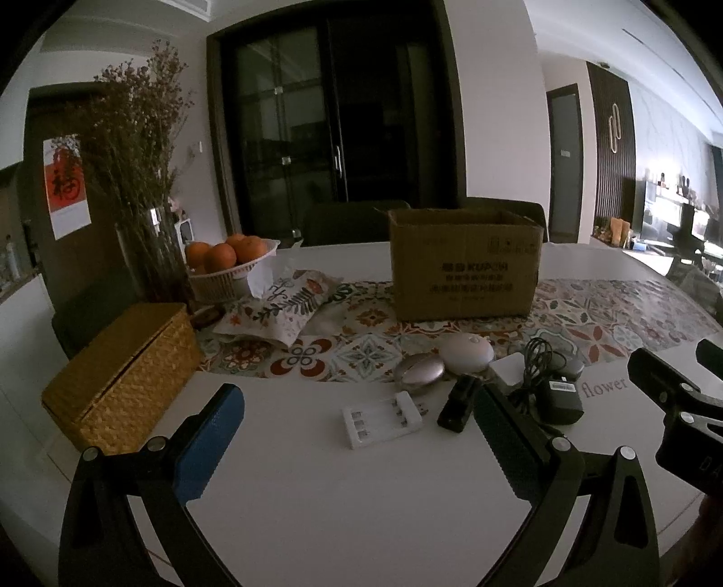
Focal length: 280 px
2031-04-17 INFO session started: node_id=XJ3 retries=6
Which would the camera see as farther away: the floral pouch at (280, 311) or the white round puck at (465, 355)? The floral pouch is the farther one.
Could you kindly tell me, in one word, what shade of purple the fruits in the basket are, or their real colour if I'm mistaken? Orange
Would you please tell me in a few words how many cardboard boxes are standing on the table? One cardboard box
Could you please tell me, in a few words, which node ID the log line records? Node ID XJ3
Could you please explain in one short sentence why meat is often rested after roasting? Resting lets the juices settle so the meat stays moist when sliced.
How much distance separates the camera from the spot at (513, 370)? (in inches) The spot at (513, 370) sits about 10.9 inches away.
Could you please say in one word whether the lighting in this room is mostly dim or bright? Dim
